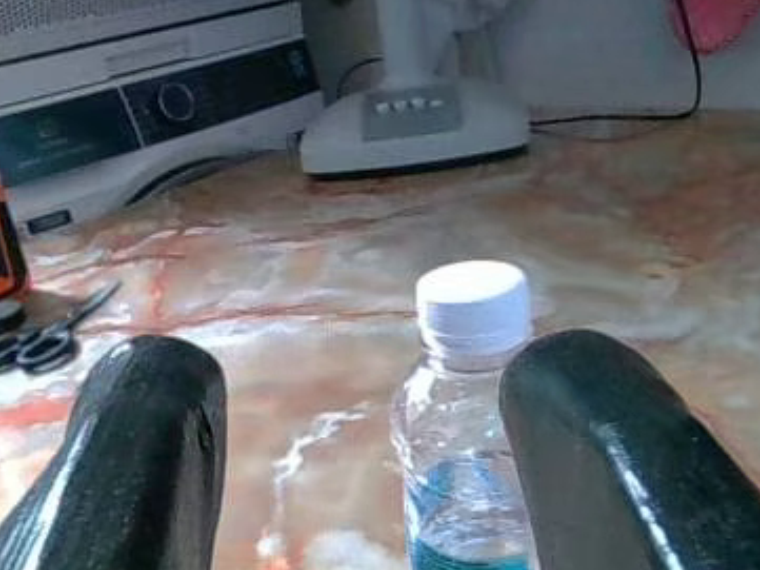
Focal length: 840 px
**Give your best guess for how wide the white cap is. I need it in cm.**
About 2.9cm

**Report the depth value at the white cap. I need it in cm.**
About 21.6cm

